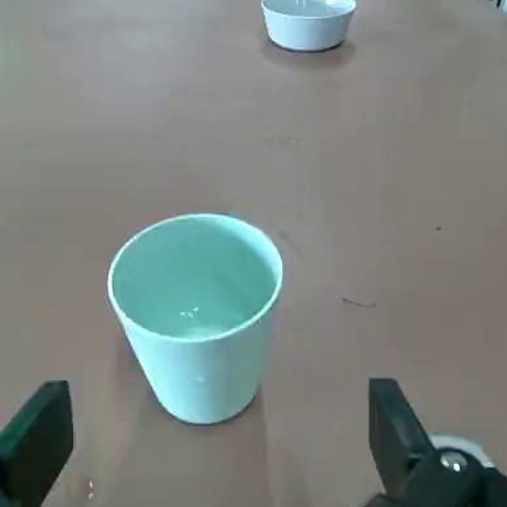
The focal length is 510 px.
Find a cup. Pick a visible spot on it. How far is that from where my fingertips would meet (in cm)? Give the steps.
Where the fingertips would meet: pixel (224, 382), depth ≈ 15.6 cm
Cup: pixel (196, 280), depth ≈ 27.2 cm
Forward = object depth - fingertip depth = 27.2 - 15.6 = 11.6 cm
Right of the fingertips ≈ -2.1 cm
Down from the fingertips ≈ -1.4 cm
Straight-line distance = sqrt(forward^2 + right^2 + down^2) = sqrt(11.6^2 + (-2.1)^2 + (-1.4)^2) = 11.9 cm
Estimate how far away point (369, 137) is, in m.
0.47
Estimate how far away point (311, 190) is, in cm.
40.6
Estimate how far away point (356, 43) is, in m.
0.65
